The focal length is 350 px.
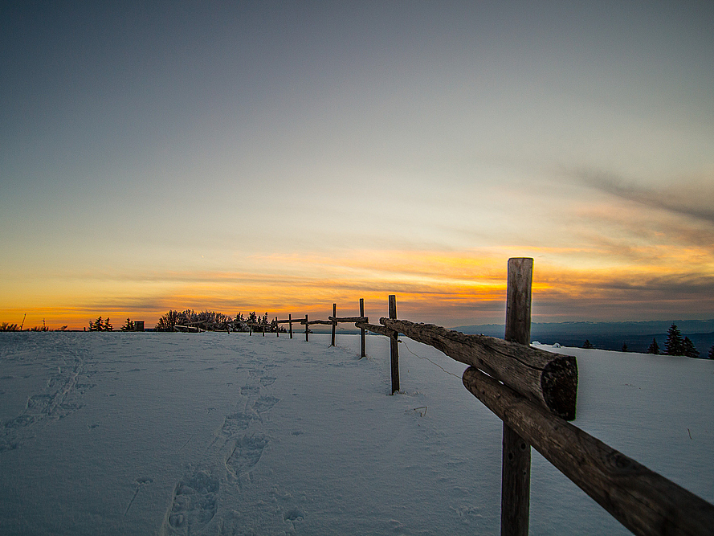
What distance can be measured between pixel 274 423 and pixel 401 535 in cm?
318

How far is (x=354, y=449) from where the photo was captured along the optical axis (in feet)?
16.6

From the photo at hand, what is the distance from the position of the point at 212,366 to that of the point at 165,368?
120cm

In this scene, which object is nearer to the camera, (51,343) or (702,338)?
(51,343)

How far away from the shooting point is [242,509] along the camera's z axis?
12.0ft

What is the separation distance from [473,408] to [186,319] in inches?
1364

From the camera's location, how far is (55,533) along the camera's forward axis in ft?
10.6

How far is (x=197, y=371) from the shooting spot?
9.24 metres

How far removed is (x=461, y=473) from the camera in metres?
4.45

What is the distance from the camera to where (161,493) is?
384 centimetres

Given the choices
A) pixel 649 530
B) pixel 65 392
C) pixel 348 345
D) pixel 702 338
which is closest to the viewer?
pixel 649 530

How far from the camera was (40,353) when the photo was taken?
436 inches

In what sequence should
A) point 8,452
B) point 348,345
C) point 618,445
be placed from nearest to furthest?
point 8,452 < point 618,445 < point 348,345

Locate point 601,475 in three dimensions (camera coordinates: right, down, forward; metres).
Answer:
(1.18, 1.01, 1.68)

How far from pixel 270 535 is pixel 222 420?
2.99 meters

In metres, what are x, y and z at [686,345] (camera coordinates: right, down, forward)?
(19.09, 4.58, 20.30)

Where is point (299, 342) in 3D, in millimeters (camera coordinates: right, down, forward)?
(-3119, 4157, 18735)

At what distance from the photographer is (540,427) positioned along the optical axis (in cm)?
227

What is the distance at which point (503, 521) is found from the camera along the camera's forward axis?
296cm

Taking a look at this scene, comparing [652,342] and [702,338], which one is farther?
[702,338]

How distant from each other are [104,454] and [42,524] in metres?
1.29

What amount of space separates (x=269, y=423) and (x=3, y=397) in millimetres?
5199

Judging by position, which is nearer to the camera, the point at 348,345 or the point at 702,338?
the point at 348,345
